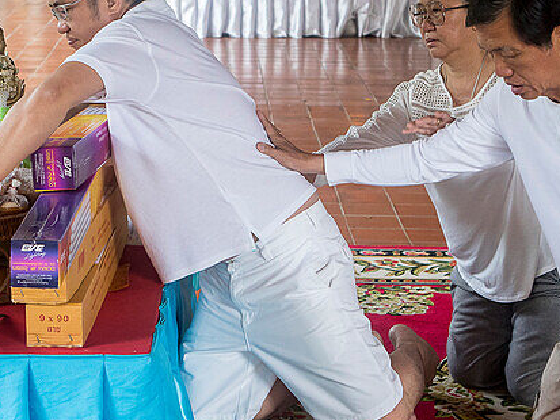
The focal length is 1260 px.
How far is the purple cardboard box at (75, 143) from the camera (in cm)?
254.1
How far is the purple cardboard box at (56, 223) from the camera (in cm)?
241.0
